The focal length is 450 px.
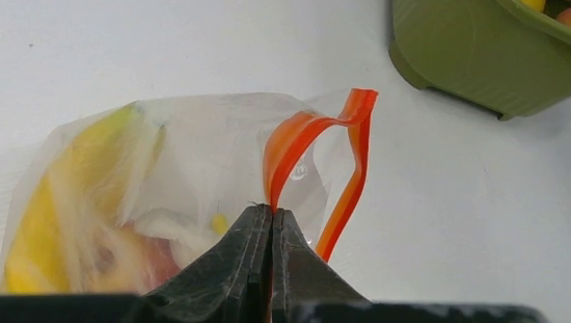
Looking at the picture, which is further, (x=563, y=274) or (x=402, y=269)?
(x=563, y=274)

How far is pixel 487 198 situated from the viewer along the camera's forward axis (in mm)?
540

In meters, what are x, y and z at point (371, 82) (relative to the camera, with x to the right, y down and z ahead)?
(0.102, -0.094, 0.537)

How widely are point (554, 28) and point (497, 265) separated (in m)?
0.257

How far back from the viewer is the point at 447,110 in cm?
57.5

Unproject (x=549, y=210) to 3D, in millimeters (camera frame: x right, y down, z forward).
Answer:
(345, 64, 581)

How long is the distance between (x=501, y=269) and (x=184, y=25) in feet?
1.438

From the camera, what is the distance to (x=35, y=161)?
346mm

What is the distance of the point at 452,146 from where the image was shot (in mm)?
550

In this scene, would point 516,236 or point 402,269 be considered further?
point 516,236

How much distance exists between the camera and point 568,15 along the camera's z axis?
0.545 metres

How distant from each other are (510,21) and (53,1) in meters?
0.429

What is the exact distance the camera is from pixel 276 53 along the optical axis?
495 millimetres

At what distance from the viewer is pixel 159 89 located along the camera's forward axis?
42.0 cm

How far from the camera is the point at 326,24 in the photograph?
1.790 ft

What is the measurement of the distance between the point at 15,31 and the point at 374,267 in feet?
1.276

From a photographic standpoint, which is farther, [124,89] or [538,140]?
[538,140]

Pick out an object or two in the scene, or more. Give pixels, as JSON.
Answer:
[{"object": "strip", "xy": [298, 135]}]
